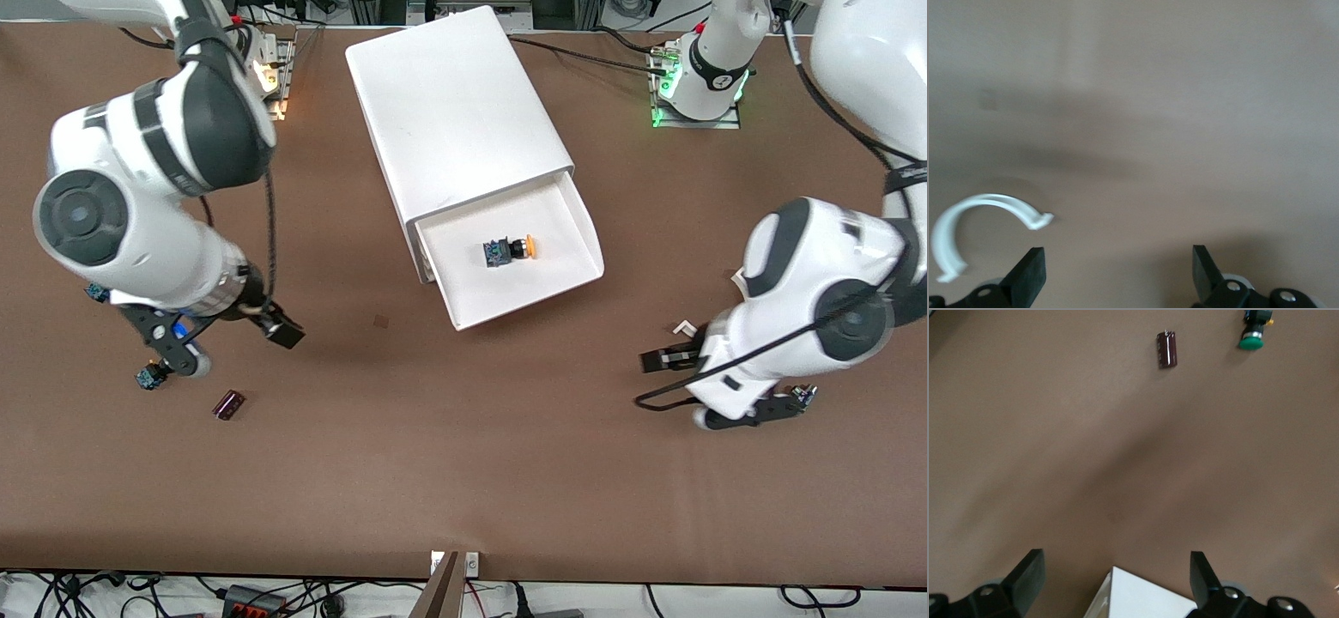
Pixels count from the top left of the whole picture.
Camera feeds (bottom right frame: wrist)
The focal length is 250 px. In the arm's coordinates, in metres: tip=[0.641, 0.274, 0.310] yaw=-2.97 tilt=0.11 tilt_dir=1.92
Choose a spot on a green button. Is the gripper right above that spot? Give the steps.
Green button: pixel (1254, 330)
Going straight down, the gripper lands at: (1124, 459)
Error right in the image ≈ 0.215 m
Error up in the image ≈ 0.215 m
Image right, in the arm's axes = (cos(yaw), sin(yaw)) = (cos(-2.97), sin(-2.97)) = (-0.985, -0.171)
Image up, in the arm's axes = (-sin(yaw), cos(yaw)) = (0.171, -0.985)
Move = error right · image right + error up · image up = 0.215 · (-0.985, -0.171) + 0.215 · (0.171, -0.985) = (-0.175, -0.249) m
Target = tip + move = (0.641, 0.274) + (-0.175, -0.249) = (0.466, 0.025) m
Distance to move = √((-0.175)² + (-0.249)²) = 0.304 m
Lined up (within 0.02 m)? 0.304 ≥ 0.02, so no
